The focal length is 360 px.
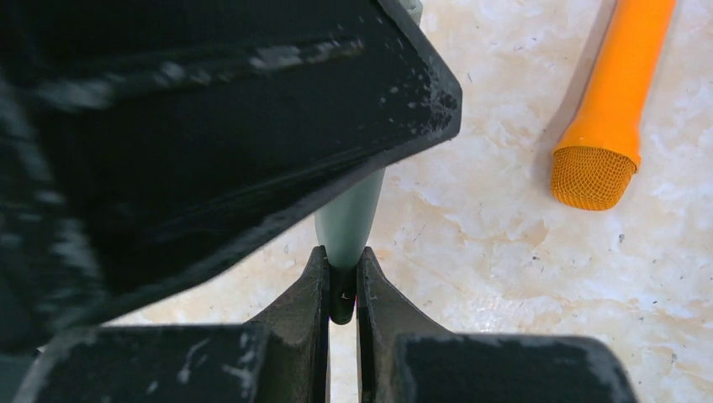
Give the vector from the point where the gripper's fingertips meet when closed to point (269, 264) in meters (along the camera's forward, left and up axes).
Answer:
(0.133, 0.064, -0.027)

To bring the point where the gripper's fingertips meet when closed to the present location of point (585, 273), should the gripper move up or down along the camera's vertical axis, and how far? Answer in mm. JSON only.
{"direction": "down", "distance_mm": 28}

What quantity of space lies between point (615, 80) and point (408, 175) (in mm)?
147

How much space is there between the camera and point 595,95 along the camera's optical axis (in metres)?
0.236

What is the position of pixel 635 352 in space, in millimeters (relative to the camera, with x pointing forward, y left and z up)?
(244, -189, -101)

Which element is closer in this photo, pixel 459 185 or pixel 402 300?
pixel 402 300

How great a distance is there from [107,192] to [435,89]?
6.4 cm

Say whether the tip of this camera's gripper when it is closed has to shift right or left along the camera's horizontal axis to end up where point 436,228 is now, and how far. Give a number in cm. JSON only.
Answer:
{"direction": "right", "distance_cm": 6.3}

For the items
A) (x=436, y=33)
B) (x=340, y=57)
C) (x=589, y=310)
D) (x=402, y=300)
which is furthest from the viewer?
(x=436, y=33)

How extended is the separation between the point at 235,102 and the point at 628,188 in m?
0.291

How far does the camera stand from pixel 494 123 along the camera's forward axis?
10.66 inches

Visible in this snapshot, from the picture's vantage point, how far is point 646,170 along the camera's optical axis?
25.4 centimetres

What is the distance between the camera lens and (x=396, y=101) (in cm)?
7.3

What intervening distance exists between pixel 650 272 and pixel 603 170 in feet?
0.299

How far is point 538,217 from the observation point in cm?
26.0

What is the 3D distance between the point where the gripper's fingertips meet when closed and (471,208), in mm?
148

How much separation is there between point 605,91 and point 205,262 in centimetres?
26.9

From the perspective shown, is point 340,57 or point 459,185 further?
point 459,185

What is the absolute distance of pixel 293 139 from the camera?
2.37 inches

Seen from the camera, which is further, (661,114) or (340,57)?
(661,114)

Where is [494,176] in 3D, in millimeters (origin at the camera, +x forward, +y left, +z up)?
(267, -102, 20)

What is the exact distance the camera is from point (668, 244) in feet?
0.813

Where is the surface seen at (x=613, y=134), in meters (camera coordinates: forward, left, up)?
(0.217, -0.155, 0.042)

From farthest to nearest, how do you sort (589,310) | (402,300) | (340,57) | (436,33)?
(436,33)
(589,310)
(402,300)
(340,57)

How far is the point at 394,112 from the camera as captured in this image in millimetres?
74

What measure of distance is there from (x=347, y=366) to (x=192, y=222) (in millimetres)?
246

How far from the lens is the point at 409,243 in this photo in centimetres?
27.0
